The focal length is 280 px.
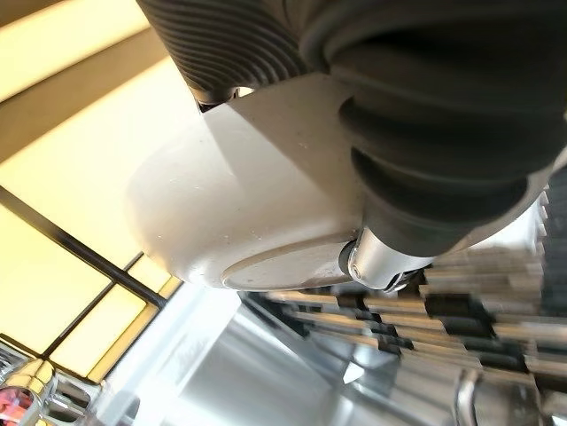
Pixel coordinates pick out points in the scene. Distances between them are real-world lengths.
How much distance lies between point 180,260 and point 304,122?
0.078m

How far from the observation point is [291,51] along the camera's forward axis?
89 millimetres

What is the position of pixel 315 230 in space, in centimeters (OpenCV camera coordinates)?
(1.1, 0.1, 10.5)

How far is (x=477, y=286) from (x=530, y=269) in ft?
0.072

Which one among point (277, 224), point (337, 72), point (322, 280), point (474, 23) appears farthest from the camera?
point (322, 280)

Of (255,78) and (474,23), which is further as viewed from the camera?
(255,78)

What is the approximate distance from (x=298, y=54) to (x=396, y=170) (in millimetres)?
52

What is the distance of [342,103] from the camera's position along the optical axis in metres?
0.086

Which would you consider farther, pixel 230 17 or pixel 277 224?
pixel 277 224

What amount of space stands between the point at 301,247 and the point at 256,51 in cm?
7.1

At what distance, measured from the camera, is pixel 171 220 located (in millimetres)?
110

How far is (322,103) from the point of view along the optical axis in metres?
0.089

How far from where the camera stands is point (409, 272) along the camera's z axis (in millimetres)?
134

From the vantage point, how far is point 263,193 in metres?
0.102

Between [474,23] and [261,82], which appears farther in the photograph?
[261,82]

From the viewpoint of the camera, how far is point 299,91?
9.2 cm

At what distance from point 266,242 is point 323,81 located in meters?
0.060

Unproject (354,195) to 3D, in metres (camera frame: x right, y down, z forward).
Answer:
(0.022, -0.011, 0.092)

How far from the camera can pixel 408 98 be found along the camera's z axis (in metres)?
0.056

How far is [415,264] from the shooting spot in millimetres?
99

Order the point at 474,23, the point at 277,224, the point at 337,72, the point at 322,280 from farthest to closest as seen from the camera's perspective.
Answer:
the point at 322,280, the point at 277,224, the point at 337,72, the point at 474,23

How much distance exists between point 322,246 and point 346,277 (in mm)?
60

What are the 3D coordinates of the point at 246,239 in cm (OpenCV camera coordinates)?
(-1.6, 0.4, 11.1)
